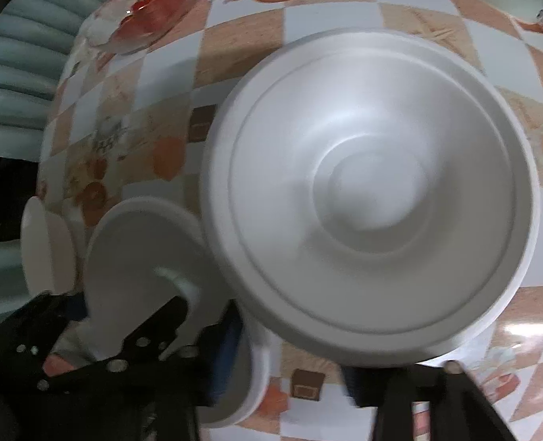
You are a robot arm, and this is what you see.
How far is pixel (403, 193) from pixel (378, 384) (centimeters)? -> Somewhere around 9.5 cm.
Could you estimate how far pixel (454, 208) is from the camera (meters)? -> Depth: 0.098 m.
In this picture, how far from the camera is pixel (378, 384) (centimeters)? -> Pixel (378, 384) sits about 6.1 cm away.
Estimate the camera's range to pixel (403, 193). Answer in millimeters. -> Estimated at 117 mm.
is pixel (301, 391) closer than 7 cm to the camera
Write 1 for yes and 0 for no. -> 0
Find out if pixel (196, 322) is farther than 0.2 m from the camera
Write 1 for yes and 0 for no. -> 0
